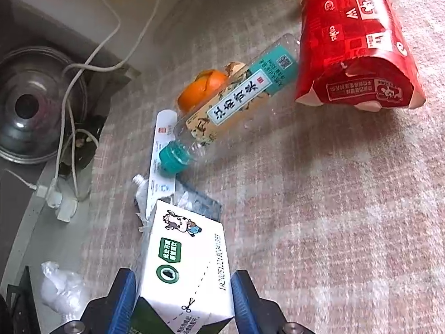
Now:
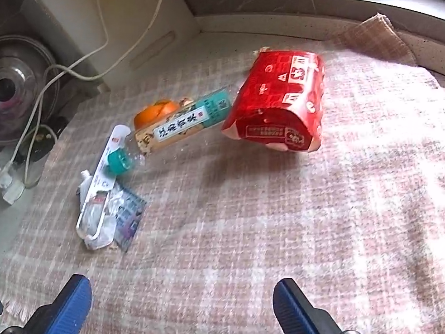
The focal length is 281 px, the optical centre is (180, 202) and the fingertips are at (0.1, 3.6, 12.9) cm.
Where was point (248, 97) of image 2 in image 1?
[318, 47]
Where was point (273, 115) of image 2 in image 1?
[358, 66]
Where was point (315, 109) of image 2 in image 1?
[406, 51]
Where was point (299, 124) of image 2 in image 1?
[394, 74]
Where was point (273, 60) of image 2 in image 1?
out of view
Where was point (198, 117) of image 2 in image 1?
[259, 84]
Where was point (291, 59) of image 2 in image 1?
out of view
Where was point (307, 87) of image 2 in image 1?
[385, 22]
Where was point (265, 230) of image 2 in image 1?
[381, 226]
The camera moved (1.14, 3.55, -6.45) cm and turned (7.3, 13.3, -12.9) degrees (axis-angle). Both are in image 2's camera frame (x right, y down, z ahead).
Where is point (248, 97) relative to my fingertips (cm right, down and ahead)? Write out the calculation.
Match in image 1: (318, 47)
Lens distortion: too large to triangulate
Depth ≈ 25.9 cm
Right of the camera ≈ 6.7 cm
Down from the camera ≈ -10.4 cm
Offset = (right, down, depth) - fingertips = (6.7, -10.4, 25.9) - (0.1, 3.6, 12.9) = (6.6, -14.0, 13.0) cm
Between the fingers? no
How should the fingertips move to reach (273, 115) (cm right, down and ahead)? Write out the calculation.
Match in image 1: (358, 66)
Lens distortion: too large to triangulate
Depth ≈ 23.6 cm
Right of the camera ≈ 8.4 cm
Down from the camera ≈ -7.8 cm
Offset = (right, down, depth) - fingertips = (8.4, -7.8, 23.6) - (0.1, 3.6, 12.9) = (8.3, -11.4, 10.7) cm
Between the fingers? no
